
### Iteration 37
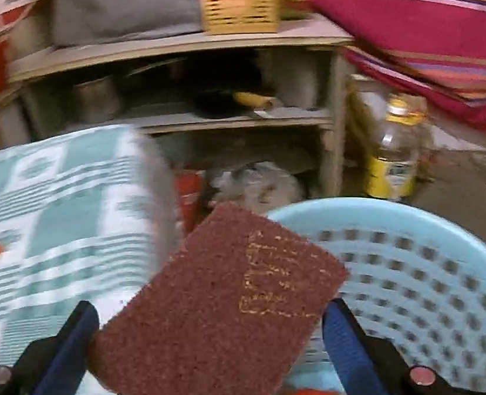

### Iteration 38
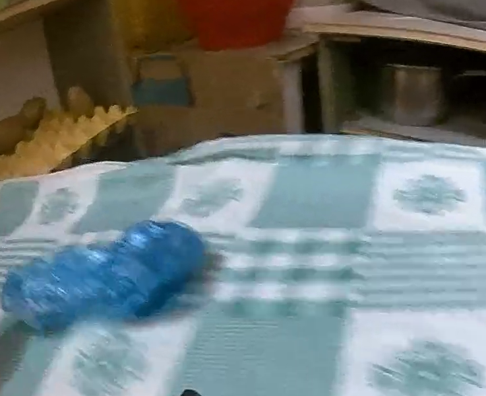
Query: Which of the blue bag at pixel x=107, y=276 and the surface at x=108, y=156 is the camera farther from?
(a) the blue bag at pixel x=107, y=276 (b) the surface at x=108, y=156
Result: b
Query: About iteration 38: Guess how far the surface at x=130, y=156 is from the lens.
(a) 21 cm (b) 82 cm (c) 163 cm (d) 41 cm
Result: b
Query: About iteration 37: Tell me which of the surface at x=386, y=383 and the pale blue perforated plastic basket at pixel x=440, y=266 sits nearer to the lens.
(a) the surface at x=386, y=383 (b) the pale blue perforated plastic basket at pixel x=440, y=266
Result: a
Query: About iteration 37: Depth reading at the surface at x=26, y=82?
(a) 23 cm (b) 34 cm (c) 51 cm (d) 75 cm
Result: d
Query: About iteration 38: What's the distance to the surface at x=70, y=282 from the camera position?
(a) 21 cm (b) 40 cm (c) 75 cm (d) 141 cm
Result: a
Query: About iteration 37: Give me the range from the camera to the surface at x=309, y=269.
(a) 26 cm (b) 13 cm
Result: b
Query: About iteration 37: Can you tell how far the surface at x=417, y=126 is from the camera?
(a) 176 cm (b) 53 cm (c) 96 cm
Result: c
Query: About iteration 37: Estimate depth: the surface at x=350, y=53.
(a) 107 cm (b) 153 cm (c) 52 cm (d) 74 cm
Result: a
